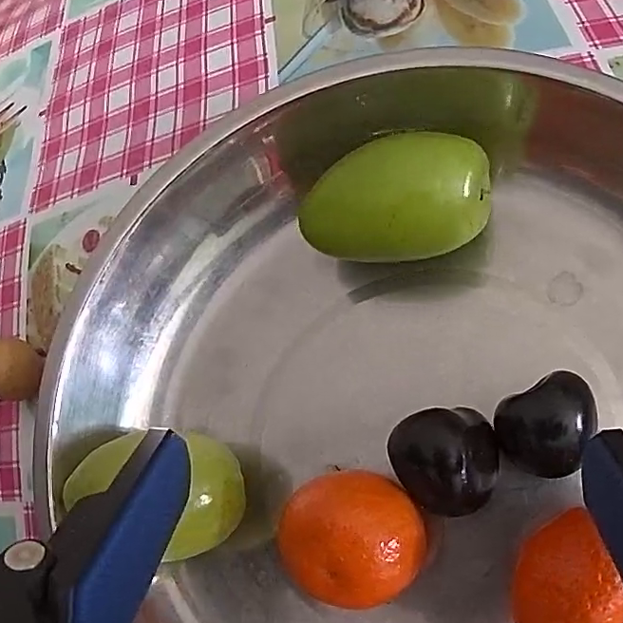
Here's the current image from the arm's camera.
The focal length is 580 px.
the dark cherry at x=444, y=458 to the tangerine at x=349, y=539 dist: 3.0 cm.
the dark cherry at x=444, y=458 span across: 2.7 cm.
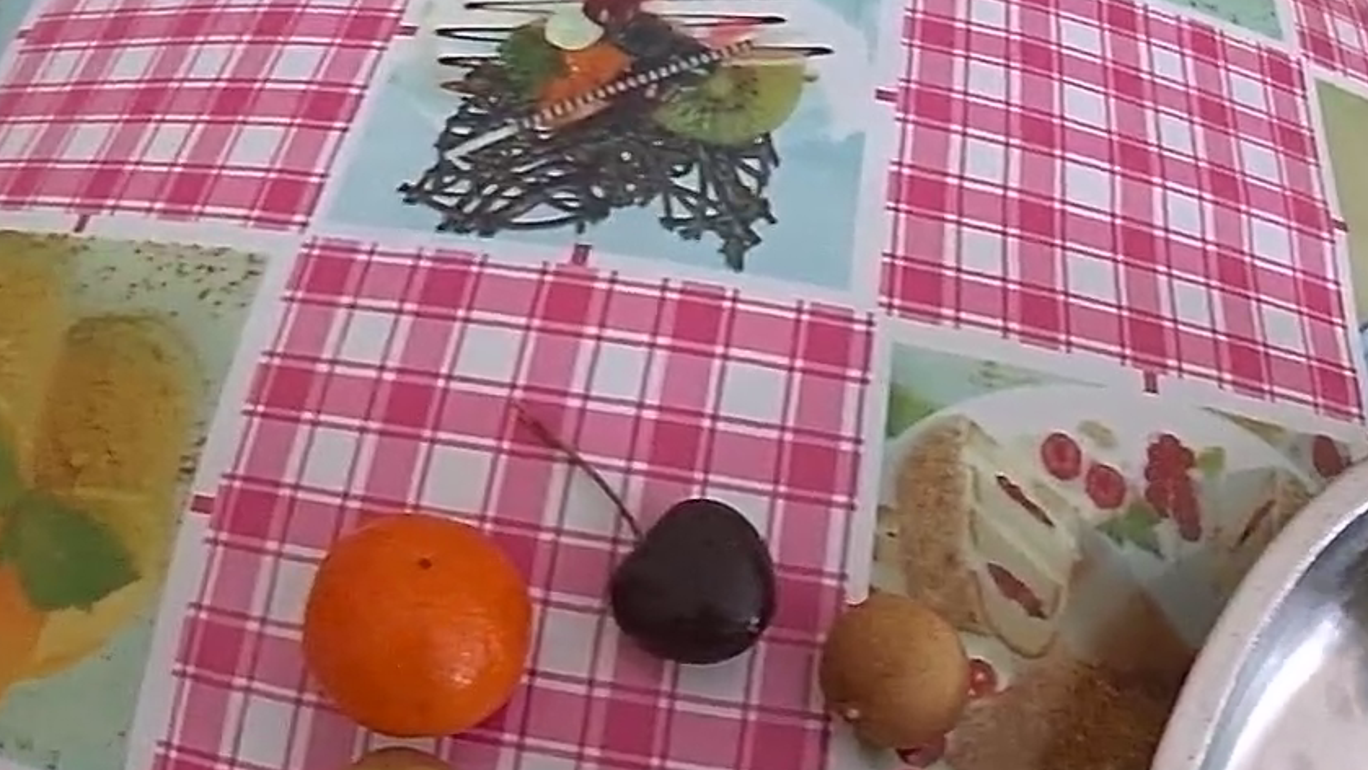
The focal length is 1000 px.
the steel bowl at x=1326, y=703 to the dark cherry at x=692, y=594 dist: 13.5 cm.
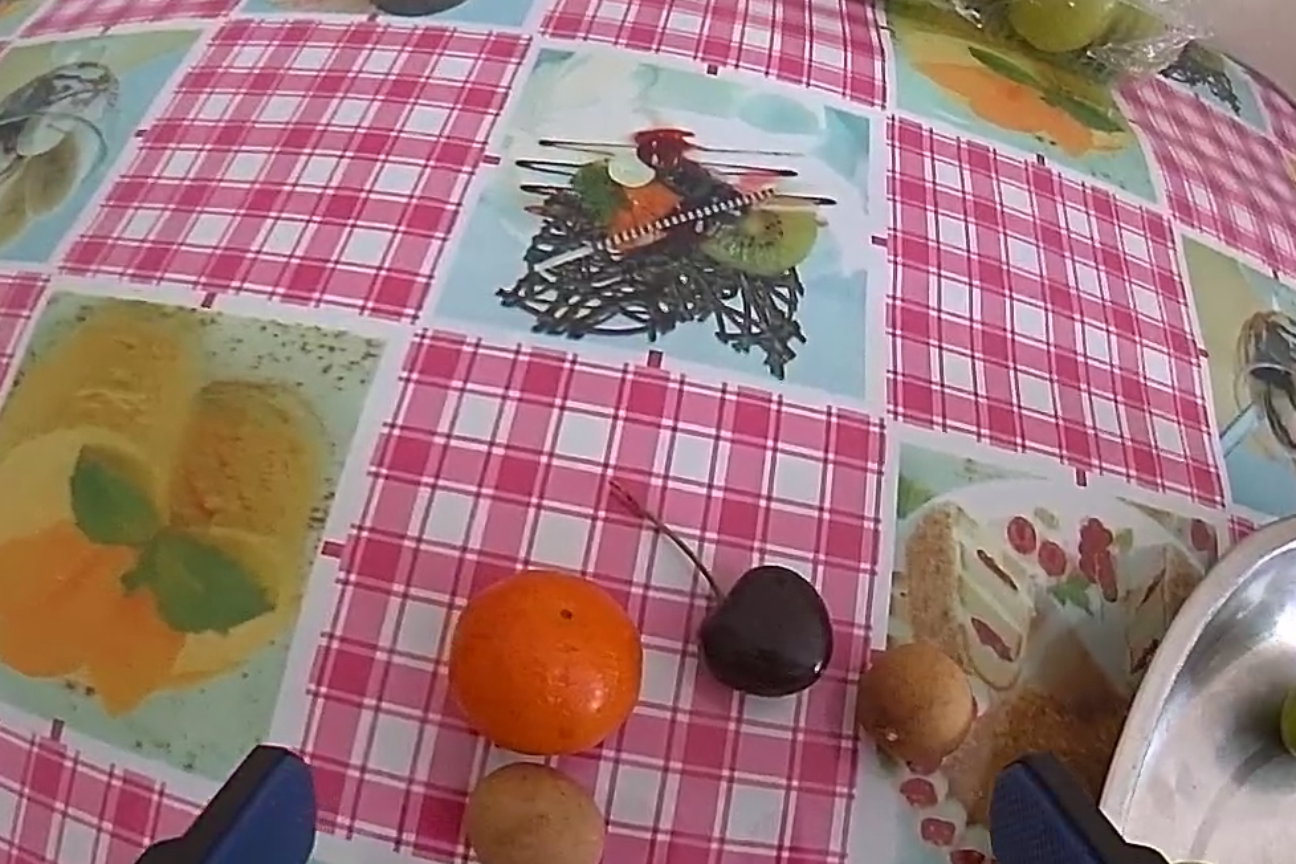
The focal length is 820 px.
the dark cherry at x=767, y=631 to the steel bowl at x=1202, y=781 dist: 14.0 cm.
